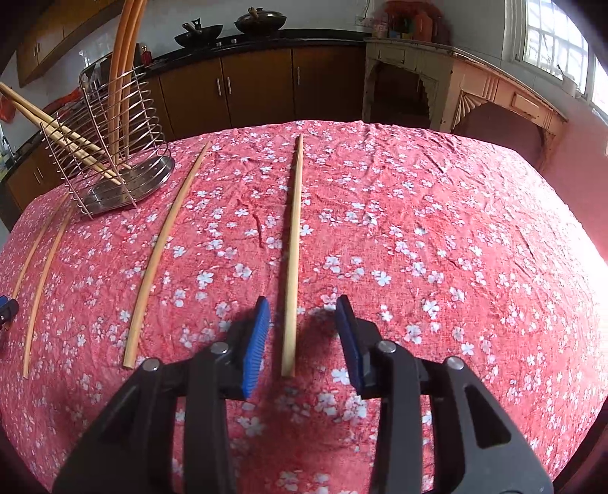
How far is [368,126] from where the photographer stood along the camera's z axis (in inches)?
11.95

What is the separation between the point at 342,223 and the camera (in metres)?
0.175

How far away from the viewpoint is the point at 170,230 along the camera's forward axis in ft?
0.564

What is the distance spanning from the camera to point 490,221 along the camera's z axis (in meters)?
0.180

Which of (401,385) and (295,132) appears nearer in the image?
(401,385)

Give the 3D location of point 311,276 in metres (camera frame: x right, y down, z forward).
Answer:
(0.005, 0.018, 0.144)

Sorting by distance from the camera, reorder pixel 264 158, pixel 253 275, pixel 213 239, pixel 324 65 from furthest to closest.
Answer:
pixel 324 65 → pixel 264 158 → pixel 213 239 → pixel 253 275

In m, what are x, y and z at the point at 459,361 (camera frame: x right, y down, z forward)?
(0.056, 0.041, 0.063)

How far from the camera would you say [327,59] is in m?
0.953

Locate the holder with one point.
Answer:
[110,152]

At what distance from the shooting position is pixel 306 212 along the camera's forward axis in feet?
0.597

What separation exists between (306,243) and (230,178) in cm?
11.3

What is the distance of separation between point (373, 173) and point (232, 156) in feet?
0.515

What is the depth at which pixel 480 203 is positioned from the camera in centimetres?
19.8

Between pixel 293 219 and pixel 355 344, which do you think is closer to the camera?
pixel 355 344

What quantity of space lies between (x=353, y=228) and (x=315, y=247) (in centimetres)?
3.4

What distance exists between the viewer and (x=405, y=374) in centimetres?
6.2

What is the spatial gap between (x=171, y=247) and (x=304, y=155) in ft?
0.545
